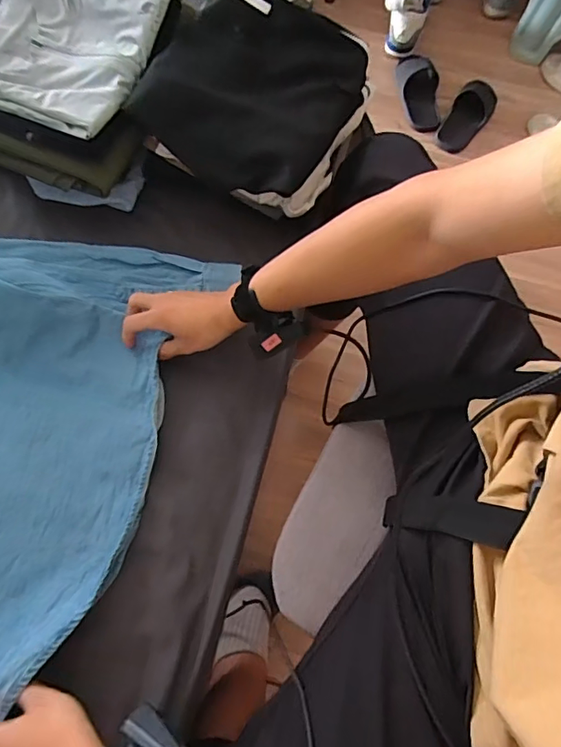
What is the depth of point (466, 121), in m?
1.31
